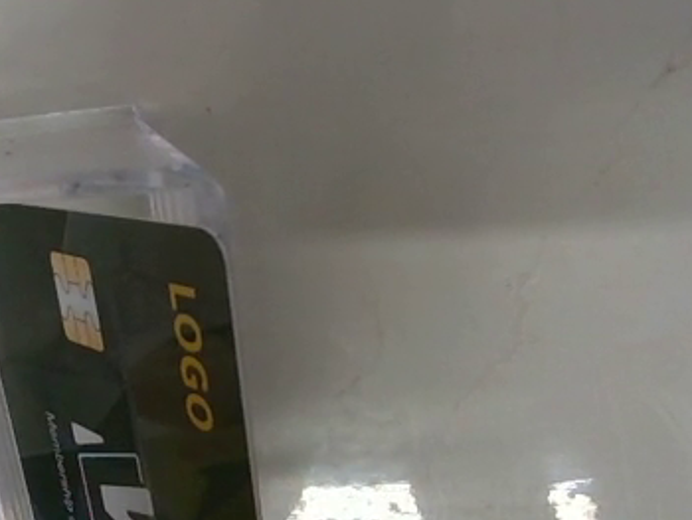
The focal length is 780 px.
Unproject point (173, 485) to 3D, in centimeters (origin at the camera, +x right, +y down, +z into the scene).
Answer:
(-2.1, 2.7, 9.1)

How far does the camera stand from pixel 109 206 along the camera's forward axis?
0.419 feet

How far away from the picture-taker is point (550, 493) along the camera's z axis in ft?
0.483

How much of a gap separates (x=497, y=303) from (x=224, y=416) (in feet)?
0.217

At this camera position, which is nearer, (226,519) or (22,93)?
(226,519)

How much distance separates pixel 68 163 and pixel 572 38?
82mm

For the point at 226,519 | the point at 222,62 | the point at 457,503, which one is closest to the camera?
the point at 226,519

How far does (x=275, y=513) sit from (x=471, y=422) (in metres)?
0.042

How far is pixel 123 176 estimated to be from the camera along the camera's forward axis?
0.127m

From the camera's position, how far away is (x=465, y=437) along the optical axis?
0.473 feet

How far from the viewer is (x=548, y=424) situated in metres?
0.143

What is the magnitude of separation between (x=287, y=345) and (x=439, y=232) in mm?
33

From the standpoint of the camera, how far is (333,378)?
141 millimetres

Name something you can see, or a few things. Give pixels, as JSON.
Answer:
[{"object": "black card", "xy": [133, 443]}]

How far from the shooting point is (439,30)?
0.412ft

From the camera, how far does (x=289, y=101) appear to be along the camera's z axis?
0.128 m

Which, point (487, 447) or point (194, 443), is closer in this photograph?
point (194, 443)

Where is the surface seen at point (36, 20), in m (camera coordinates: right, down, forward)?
(-0.051, -0.039, 0.124)
